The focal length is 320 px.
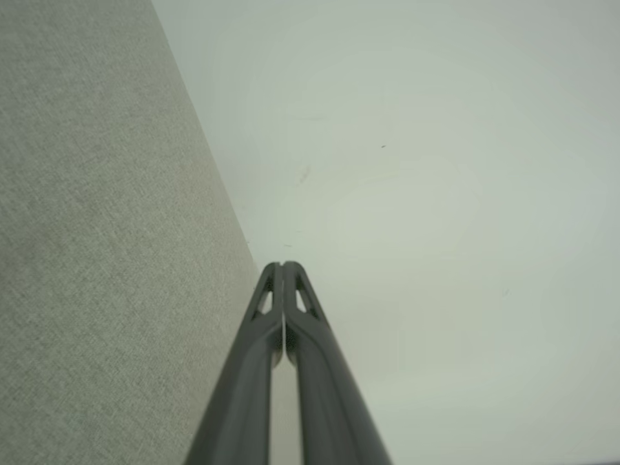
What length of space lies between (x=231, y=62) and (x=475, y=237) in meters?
0.54

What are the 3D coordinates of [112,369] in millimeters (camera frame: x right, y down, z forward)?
(-97, 68, 146)

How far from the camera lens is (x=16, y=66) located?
0.406ft

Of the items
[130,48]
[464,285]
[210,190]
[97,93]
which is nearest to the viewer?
[97,93]

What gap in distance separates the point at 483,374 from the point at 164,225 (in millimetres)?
844

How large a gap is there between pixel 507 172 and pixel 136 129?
580 millimetres

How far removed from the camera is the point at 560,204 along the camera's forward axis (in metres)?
0.58

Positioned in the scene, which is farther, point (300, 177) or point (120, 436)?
point (300, 177)

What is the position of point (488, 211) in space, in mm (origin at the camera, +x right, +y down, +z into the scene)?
(319, -39, 603)

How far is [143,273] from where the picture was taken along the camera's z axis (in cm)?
17.8

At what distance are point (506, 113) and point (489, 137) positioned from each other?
4.2 centimetres

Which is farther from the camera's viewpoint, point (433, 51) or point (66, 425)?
point (433, 51)

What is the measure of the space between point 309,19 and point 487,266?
1.813ft

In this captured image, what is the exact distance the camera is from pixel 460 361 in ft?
2.58

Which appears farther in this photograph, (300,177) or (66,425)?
(300,177)

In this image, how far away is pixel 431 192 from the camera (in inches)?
23.38

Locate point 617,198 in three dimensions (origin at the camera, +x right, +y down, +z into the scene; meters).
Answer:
(0.522, -0.058, 0.572)

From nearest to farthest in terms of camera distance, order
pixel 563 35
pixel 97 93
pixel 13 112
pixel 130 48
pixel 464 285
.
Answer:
pixel 13 112 < pixel 97 93 < pixel 130 48 < pixel 563 35 < pixel 464 285

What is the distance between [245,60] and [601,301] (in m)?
0.82

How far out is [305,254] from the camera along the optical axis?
0.67m

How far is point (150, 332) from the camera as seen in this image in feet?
0.57

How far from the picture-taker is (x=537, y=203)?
1.928 feet

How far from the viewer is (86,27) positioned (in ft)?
0.58
